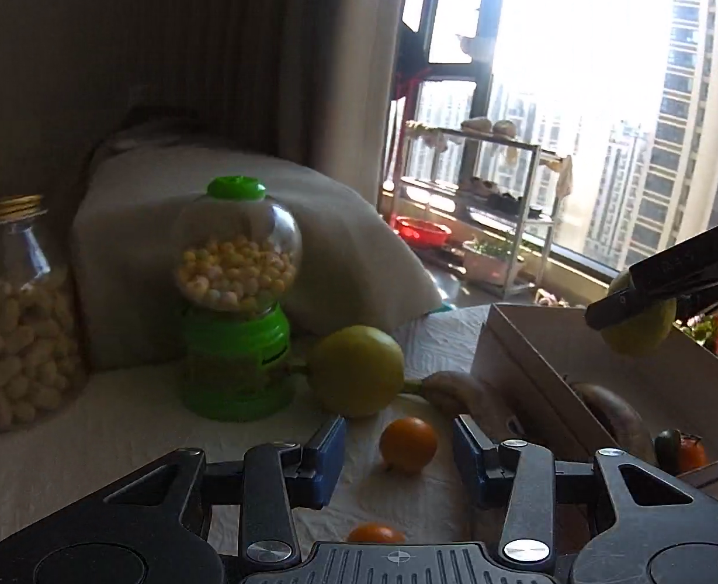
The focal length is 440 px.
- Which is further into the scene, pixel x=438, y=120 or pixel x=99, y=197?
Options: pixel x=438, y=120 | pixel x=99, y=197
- pixel x=438, y=120
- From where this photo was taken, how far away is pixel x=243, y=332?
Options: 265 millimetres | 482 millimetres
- 265 millimetres
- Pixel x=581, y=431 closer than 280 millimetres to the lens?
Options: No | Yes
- Yes
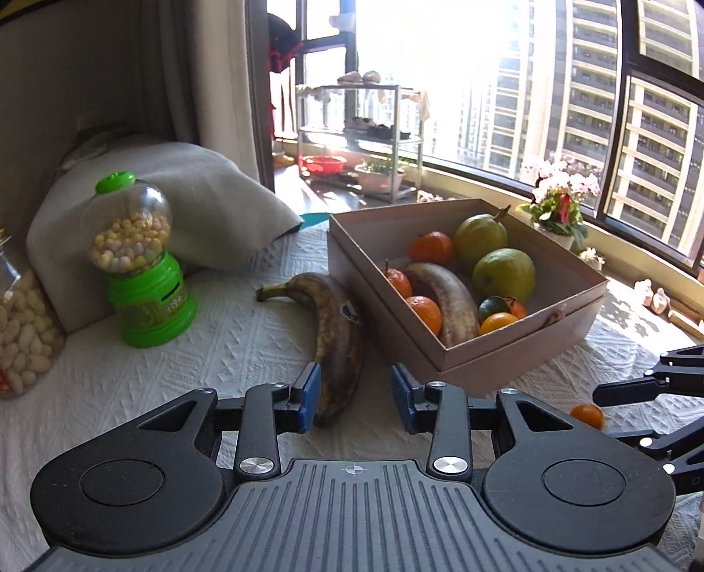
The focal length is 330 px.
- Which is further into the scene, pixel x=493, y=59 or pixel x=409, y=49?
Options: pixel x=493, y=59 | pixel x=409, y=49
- pixel x=409, y=49
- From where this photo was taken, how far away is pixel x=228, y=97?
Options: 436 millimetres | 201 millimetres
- 436 millimetres
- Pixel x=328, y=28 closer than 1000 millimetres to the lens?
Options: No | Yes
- No
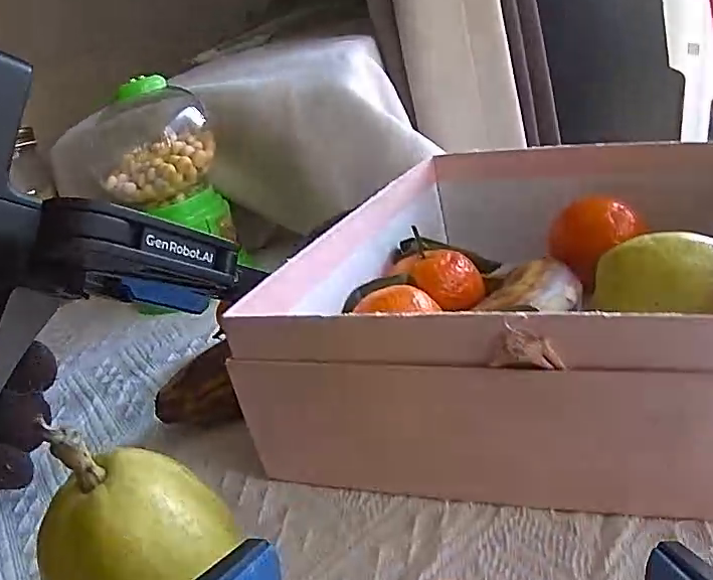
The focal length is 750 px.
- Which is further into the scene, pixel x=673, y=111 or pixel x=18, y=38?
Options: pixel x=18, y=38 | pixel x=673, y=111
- pixel x=18, y=38
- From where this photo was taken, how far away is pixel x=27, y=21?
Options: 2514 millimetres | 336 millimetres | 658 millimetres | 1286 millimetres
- 1286 millimetres
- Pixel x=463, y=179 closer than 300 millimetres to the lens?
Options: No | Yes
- No
